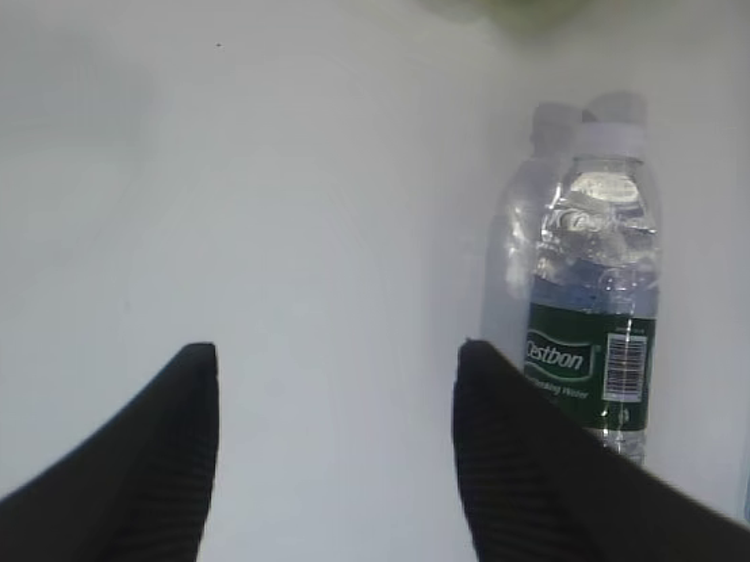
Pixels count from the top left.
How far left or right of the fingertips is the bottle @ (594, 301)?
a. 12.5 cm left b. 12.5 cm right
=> b.
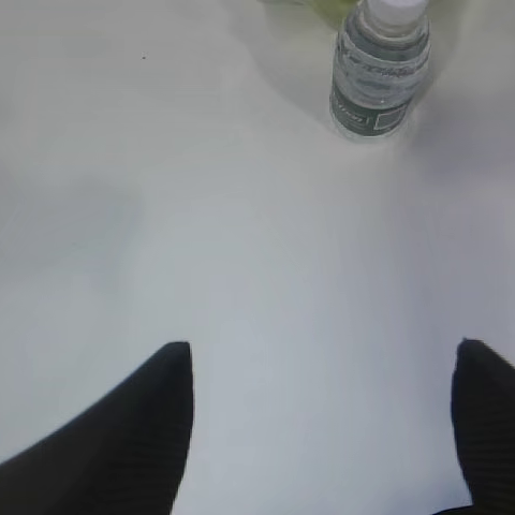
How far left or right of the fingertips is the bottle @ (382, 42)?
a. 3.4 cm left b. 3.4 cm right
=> b.
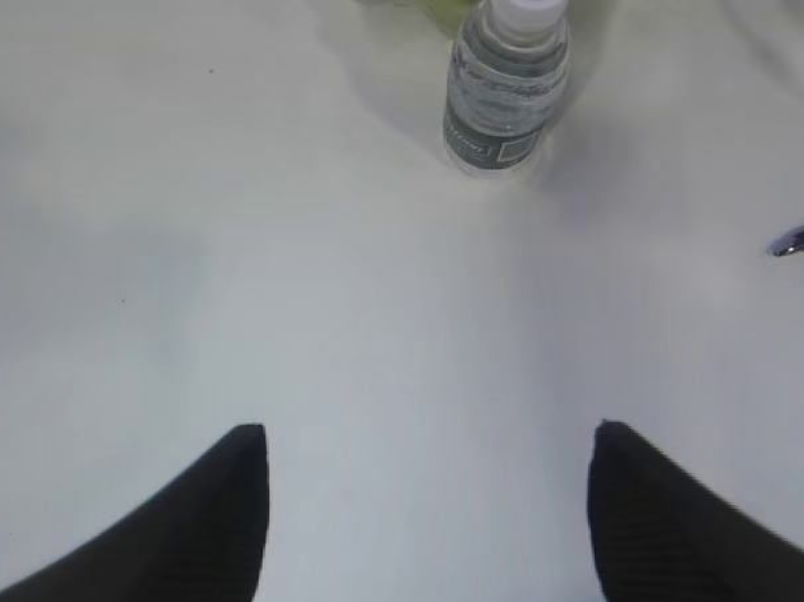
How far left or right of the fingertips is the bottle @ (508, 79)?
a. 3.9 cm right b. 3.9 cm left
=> a.
